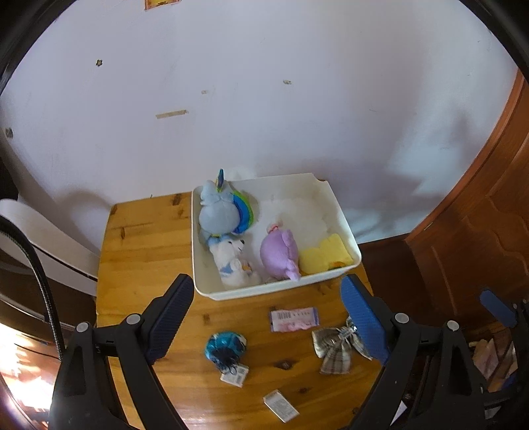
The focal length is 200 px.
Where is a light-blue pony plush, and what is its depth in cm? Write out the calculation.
Location: (226, 212)
Opposite edges: (216, 180), (229, 233)
Size in the image = √((229 − 216)² + (233 − 180)²) = 55 px
True size ≈ 10.8 cm
Depth = focal length × true size / size in the image = 200 × 10.8 / 55 = 39.3 cm
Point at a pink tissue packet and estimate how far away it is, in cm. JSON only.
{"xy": [304, 318], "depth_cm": 33.4}
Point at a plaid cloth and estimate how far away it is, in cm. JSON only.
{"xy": [335, 344], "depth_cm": 30.7}
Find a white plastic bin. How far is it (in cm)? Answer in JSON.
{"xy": [305, 203], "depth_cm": 49.2}
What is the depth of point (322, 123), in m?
0.39
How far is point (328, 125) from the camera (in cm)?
39.4
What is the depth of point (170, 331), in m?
0.08
